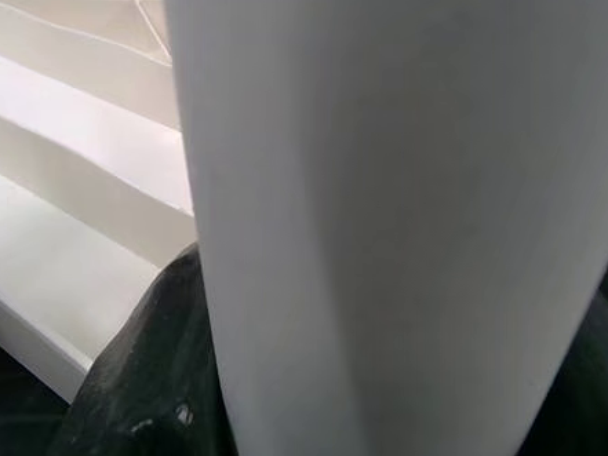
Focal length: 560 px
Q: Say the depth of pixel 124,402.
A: 5.6 centimetres
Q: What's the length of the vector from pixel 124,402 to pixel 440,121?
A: 4.0 centimetres
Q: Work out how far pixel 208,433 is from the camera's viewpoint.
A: 5.9 centimetres
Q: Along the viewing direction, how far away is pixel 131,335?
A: 6.3 centimetres
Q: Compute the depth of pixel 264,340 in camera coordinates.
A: 5.5 centimetres
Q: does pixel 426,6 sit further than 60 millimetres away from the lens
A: no
